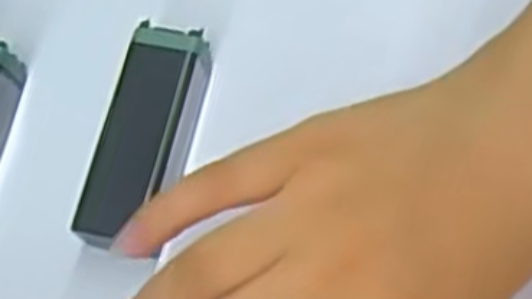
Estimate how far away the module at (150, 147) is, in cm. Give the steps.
Opposite edges: (179, 29), (109, 248)
Real span ≈ 8.1 cm
Span in the image = sqrt((179 - 109)^2 + (248 - 29)^2) = 230 px
Focal length ≈ 980 px
Depth = focal length * real span / span in the image = 980 * 8.1 / 230 = 34.5 cm
